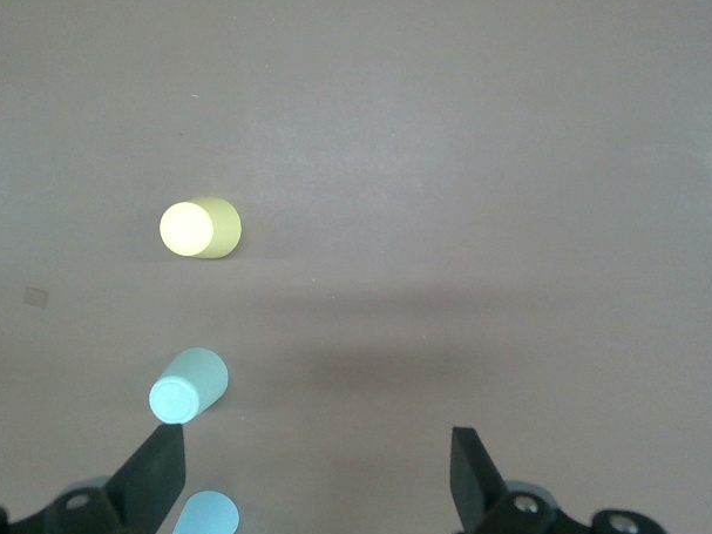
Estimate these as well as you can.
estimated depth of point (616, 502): 59.2 cm
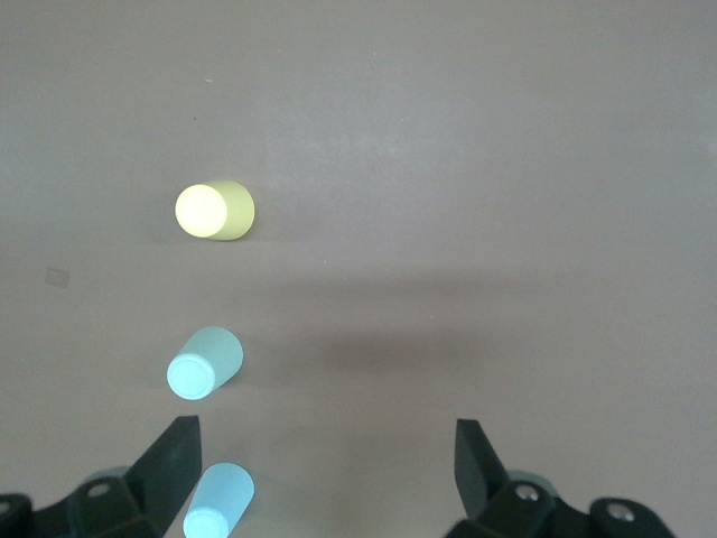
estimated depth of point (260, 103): 52.8 cm
